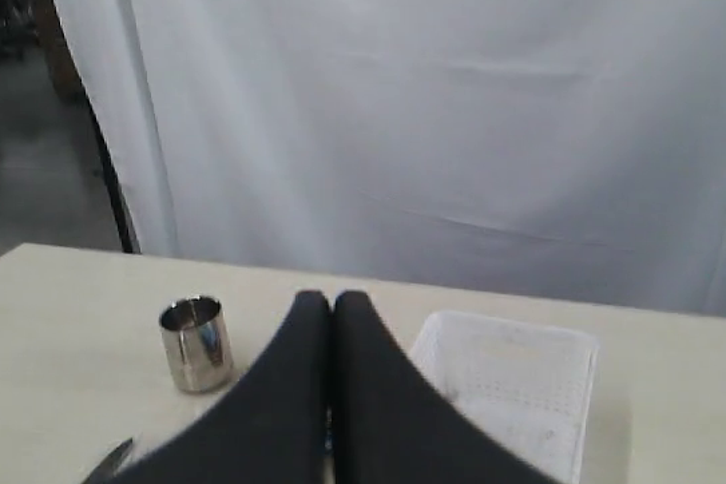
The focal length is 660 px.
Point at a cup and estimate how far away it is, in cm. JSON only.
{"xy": [197, 345], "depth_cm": 66.6}
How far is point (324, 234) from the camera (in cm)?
123.7
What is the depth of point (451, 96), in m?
1.070
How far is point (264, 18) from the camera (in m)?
1.117
